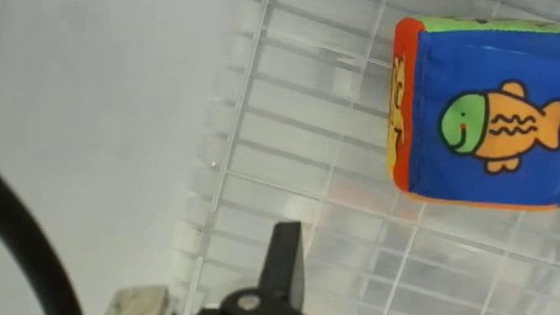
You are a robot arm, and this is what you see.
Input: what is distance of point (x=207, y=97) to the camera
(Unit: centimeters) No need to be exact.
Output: Maybe 34 cm.
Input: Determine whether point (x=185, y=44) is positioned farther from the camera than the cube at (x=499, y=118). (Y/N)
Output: Y
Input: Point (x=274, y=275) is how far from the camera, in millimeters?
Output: About 128 mm.
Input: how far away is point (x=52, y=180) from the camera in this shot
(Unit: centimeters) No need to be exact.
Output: About 37 cm.
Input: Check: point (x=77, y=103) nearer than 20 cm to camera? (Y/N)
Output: N
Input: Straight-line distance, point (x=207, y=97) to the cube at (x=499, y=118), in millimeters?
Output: Just about 166 mm.
